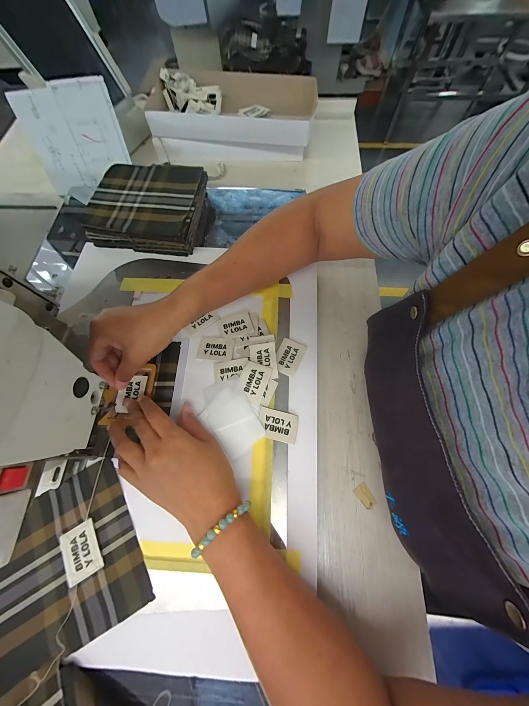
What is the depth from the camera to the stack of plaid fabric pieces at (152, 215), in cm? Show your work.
Edge pixels: (84, 210), (203, 210)
True span across the line of sight ≈ 20.0 cm
Apparent span = 203 - 84 = 119 px
Focal length ≈ 230 px
Distance from the camera = focal length * true span / apparent span = 230 * 20.0 / 119 = 38.7 cm
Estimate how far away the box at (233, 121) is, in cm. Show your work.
Edge pixels: (144, 110), (316, 110)
True span across the line of sight ≈ 35.3 cm
Apparent span = 316 - 144 = 172 px
Distance from the camera = focal length * true span / apparent span = 230 * 35.3 / 172 = 47.2 cm
